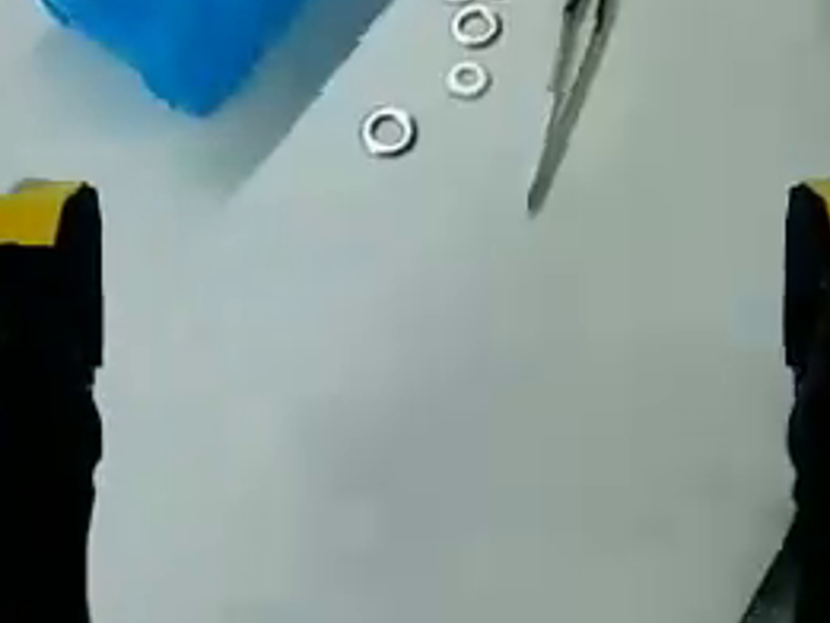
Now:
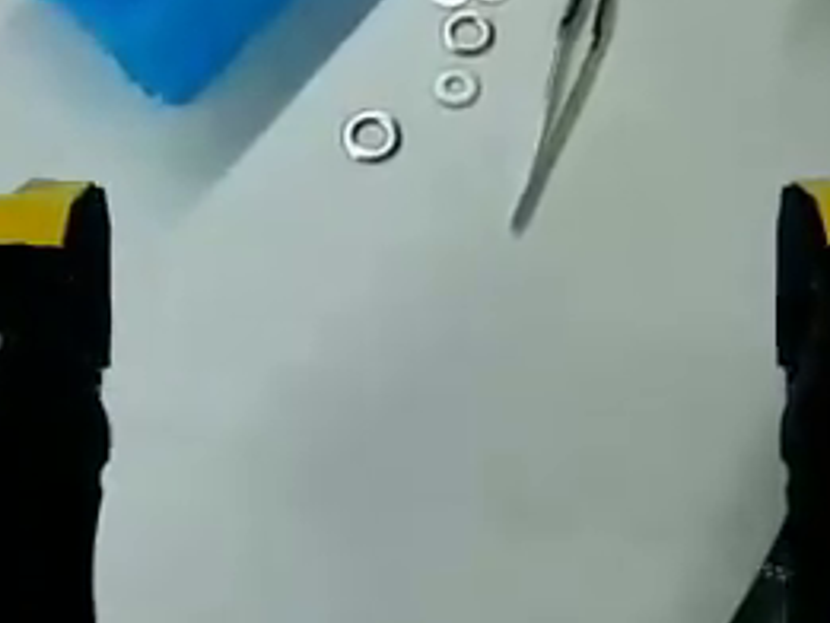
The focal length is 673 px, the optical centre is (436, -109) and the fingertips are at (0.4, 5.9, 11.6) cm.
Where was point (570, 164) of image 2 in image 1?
[580, 148]
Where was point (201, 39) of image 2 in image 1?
[219, 52]
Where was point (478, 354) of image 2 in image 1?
[497, 346]
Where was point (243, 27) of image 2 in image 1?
[258, 37]
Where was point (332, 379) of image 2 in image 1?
[354, 378]
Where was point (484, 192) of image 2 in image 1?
[498, 181]
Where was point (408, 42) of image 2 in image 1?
[418, 40]
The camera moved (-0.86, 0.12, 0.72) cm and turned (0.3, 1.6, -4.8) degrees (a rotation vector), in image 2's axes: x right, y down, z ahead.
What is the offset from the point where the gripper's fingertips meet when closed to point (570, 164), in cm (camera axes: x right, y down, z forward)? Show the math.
Same point in image 1: (580, 148)
Lens distortion: large, but it mostly cancels out here
Corrected for the turn = (580, 148) rotated by (-0.3, -1.6, 4.8) degrees = (539, 161)
Disparity in x = 539 - 570 = -31 px
Pixels from centre = 539 - 436 = 103 px
Depth = (focal length * move right - pixels from centre * move ahead) / disparity = (673 * (-0.86) - 103 * 0.72) / (-31) = (-578.78 - 74.16) / (-31) = -652.94 / (-31) = 21.1 cm
Right of the camera: about 4.5 cm
Down from the camera: about 9.3 cm
From the fingertips = (right, down, depth) - fingertips = (4.5, 9.3, 21.1) - (0.4, 5.9, 11.6) = (4.1, 3.4, 9.5) cm
Between the fingers? no
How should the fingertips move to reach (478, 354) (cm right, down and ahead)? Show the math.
Same point in image 1: (497, 346)
Lens distortion: too large to triangulate
Depth by eye: about 15.8 cm
Right of the camera: about 1.2 cm
Down from the camera: about 13.2 cm
From the fingertips = (right, down, depth) - fingertips = (1.2, 13.2, 15.8) - (0.4, 5.9, 11.6) = (0.8, 7.3, 4.2) cm
Between the fingers? no
